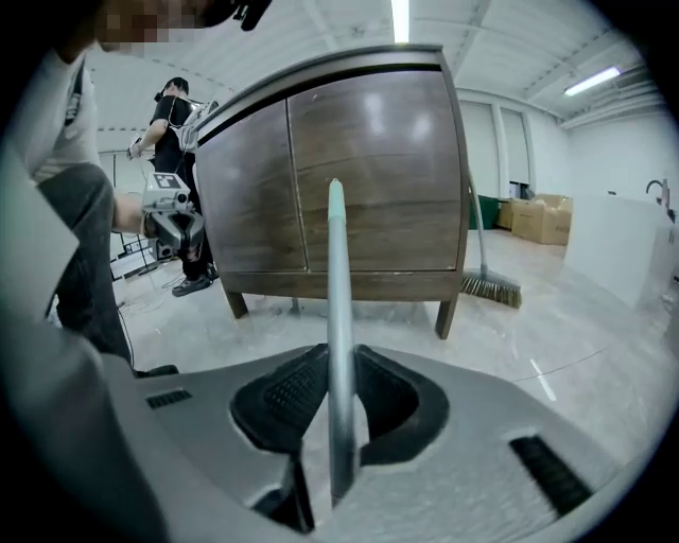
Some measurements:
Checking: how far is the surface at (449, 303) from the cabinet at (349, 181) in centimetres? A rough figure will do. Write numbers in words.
thirty-eight centimetres

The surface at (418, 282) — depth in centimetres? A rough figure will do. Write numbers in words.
thirty-six centimetres

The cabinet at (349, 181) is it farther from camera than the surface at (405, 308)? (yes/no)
no

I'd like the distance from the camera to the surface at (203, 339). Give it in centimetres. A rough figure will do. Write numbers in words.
forty-seven centimetres

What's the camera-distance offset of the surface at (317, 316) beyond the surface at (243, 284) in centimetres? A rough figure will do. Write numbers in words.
nine centimetres

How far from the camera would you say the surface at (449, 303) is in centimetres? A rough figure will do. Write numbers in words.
thirty-six centimetres

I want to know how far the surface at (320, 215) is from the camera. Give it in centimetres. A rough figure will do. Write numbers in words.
thirty-six centimetres

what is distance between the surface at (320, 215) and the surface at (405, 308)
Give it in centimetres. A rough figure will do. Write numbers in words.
forty-five centimetres

